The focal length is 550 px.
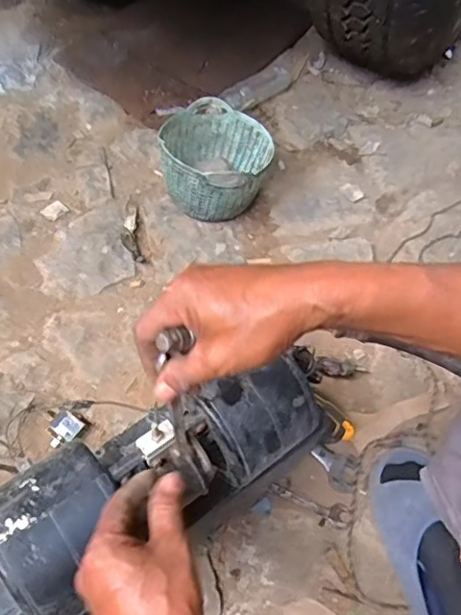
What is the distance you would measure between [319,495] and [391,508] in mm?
111

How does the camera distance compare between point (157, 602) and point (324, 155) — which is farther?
point (324, 155)

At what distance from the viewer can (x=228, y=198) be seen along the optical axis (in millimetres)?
907

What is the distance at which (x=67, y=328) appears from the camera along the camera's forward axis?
2.834 feet

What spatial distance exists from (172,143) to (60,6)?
520 mm

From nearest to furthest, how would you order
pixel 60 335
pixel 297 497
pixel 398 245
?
pixel 297 497
pixel 60 335
pixel 398 245

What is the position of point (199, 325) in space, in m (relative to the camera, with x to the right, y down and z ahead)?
(-0.019, 0.011, 0.345)

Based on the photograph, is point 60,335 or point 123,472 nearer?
point 123,472

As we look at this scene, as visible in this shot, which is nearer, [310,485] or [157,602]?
[157,602]

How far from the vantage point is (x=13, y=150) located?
3.361 ft

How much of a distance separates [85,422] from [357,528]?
394 millimetres

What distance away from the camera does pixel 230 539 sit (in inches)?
28.88

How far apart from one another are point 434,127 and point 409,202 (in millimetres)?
203

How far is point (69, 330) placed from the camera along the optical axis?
0.862 m

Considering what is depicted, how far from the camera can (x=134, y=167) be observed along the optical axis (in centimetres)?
102.6

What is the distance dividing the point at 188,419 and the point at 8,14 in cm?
111.0

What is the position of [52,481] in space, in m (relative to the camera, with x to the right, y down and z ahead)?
(-0.151, 0.148, 0.475)

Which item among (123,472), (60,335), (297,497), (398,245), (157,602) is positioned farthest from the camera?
(398,245)

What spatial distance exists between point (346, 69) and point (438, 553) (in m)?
0.966

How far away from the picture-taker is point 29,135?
1.044 metres

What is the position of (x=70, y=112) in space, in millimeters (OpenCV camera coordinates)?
(-317, -386, 1081)

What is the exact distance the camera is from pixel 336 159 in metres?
1.089

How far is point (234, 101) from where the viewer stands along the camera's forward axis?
3.627ft
